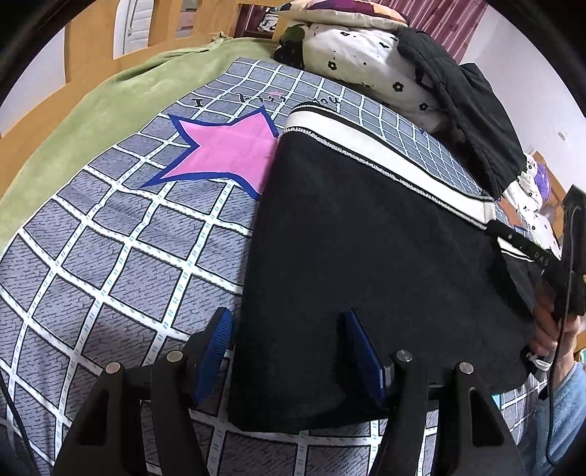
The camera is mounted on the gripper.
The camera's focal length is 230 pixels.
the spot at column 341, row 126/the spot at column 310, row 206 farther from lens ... The spot at column 341, row 126.
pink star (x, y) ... column 223, row 149
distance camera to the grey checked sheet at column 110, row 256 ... 10.2 cm.
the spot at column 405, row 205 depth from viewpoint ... 17.5 cm.
